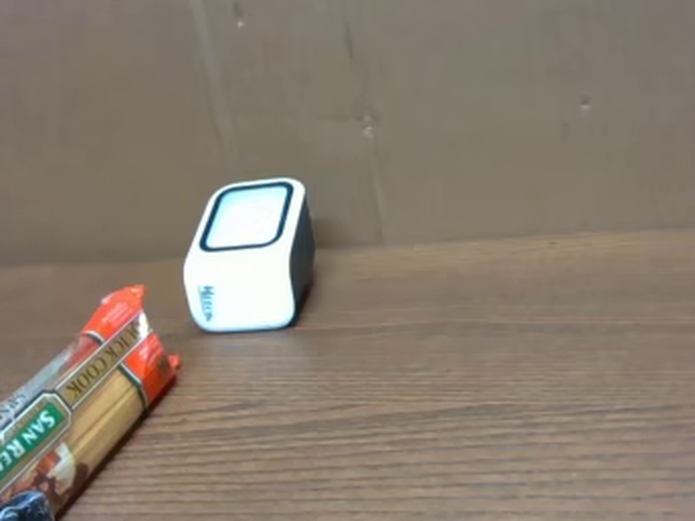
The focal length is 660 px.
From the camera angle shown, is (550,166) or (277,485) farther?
(550,166)

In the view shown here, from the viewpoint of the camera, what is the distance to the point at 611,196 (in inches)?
22.82

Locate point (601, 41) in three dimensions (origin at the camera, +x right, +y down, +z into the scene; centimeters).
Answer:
(20.6, -17.8, 53.0)

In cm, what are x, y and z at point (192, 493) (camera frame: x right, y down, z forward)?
(-8.7, 13.2, 36.9)

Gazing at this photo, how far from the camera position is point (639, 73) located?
1.744 ft

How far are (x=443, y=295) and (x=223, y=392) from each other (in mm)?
192

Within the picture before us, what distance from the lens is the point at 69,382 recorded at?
0.40 m

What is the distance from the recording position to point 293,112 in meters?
0.63

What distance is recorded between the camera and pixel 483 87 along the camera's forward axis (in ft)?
1.87

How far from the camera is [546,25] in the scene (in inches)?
21.12

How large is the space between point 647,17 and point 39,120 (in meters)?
0.60

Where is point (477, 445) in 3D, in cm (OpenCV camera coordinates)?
(7.4, 10.4, 36.3)

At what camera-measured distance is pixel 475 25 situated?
0.55 metres

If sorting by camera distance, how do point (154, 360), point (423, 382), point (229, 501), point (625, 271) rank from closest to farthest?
point (229, 501)
point (423, 382)
point (154, 360)
point (625, 271)

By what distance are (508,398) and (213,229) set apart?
0.949ft

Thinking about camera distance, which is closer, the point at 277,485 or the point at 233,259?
the point at 277,485

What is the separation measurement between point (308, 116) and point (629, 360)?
1.203ft

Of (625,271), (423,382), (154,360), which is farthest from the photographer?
(625,271)

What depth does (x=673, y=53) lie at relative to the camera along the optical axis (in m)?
0.52

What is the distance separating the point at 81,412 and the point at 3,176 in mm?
471

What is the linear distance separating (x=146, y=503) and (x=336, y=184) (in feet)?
1.20

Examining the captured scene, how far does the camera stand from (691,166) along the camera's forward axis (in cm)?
55.0

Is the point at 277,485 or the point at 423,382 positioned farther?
the point at 423,382
